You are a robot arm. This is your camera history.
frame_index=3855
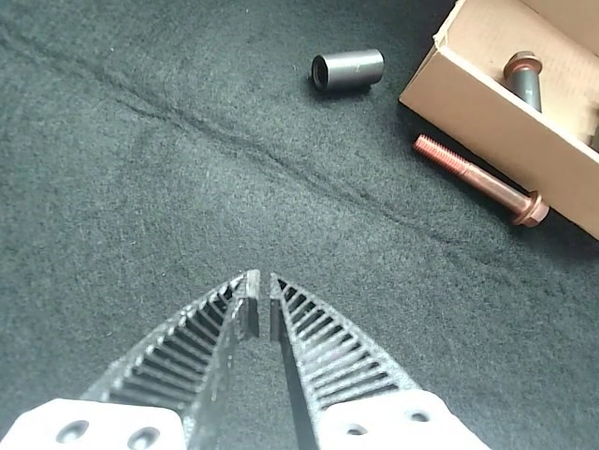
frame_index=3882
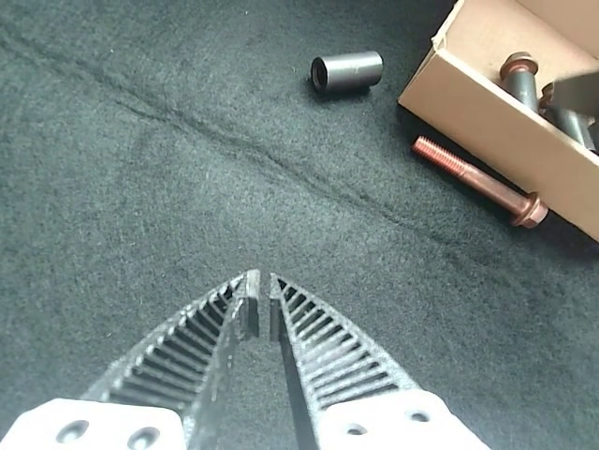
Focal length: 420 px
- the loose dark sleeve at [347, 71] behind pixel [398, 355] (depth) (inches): 1.2
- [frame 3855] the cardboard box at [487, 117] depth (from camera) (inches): 8.4
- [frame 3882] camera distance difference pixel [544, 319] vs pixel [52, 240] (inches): 1.8
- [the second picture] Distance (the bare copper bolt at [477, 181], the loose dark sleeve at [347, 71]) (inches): 3.5
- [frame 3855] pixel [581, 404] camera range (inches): 7.7
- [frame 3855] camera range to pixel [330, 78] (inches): 8.4
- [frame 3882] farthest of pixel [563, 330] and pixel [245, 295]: pixel [563, 330]
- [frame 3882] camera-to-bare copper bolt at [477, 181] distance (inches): 8.8
